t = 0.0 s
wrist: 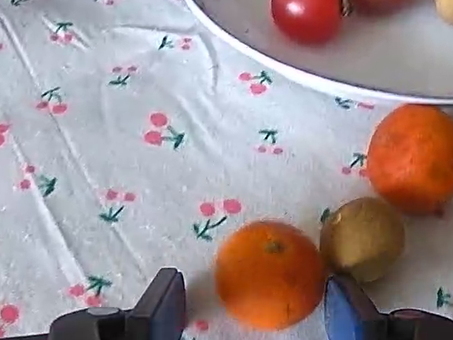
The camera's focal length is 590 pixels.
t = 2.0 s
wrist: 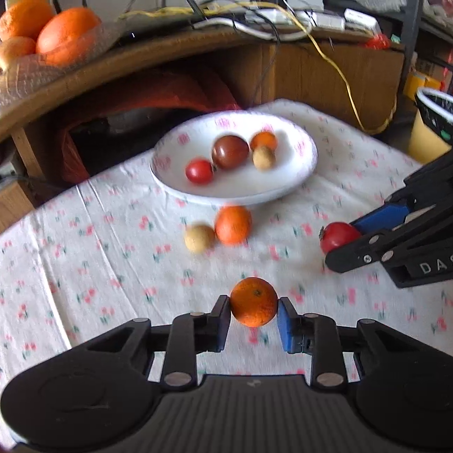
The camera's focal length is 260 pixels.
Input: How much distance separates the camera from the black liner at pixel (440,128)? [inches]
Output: 19.9
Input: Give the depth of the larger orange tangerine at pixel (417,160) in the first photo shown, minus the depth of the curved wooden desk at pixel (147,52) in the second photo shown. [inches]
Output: -2.7
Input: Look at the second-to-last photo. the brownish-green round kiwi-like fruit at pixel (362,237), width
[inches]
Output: 0.9
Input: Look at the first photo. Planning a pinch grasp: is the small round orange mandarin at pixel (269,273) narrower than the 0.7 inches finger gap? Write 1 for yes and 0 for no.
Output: 0
